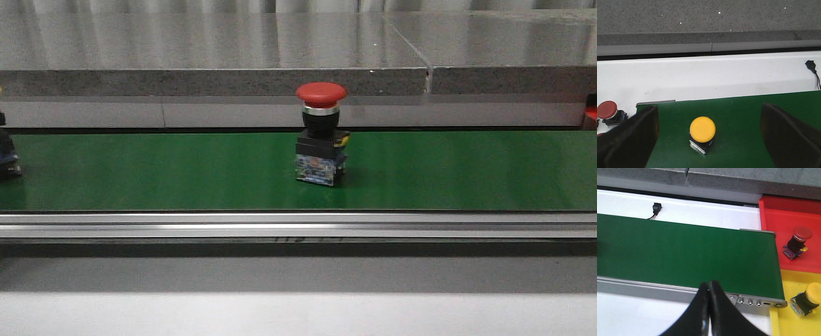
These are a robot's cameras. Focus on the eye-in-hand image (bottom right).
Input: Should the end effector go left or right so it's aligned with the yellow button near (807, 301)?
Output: Right.
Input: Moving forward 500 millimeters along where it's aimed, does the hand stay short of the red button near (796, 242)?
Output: No.
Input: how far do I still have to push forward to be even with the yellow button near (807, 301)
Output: 15.2 centimeters.
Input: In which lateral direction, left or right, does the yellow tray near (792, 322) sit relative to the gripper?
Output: Right.
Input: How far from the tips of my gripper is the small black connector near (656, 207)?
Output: 43.4 centimeters.
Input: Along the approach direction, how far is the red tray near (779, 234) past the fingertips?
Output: 35.3 centimeters.
